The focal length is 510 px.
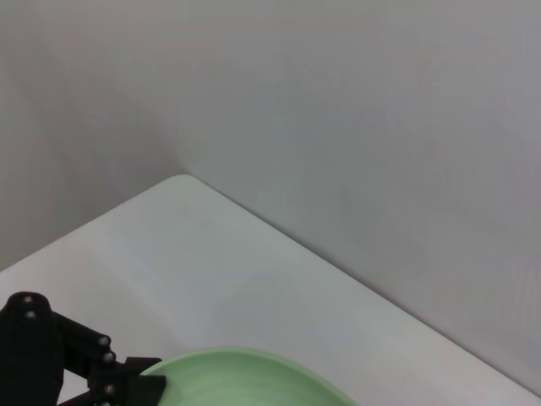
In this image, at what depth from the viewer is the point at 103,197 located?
3.997ft

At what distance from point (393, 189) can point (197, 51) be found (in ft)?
0.864

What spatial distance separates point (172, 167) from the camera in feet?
2.584

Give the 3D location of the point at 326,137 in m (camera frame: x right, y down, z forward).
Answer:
(0.045, -0.060, 0.456)

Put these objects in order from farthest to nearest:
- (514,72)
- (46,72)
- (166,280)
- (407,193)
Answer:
(46,72)
(166,280)
(407,193)
(514,72)

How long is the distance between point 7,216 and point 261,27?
1170 millimetres

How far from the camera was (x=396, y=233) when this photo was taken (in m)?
0.452

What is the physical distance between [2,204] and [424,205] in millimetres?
1244

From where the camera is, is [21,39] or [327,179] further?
[21,39]

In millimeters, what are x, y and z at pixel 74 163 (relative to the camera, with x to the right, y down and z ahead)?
(-490, -99, 1255)

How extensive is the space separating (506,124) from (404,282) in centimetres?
20.8

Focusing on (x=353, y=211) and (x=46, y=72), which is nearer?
(x=353, y=211)

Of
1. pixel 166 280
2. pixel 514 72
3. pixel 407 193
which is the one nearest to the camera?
pixel 514 72

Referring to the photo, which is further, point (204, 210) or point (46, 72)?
point (46, 72)

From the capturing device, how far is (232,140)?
59.3 centimetres

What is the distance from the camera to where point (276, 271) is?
0.563m

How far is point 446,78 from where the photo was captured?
12.94 inches

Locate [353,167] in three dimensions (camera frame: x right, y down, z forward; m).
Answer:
(0.068, -0.032, 0.449)

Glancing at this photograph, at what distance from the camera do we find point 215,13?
1.582 feet

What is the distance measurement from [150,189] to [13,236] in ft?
2.798

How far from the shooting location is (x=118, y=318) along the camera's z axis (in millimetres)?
539

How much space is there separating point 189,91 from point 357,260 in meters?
0.280

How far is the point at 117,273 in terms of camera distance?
23.48 inches
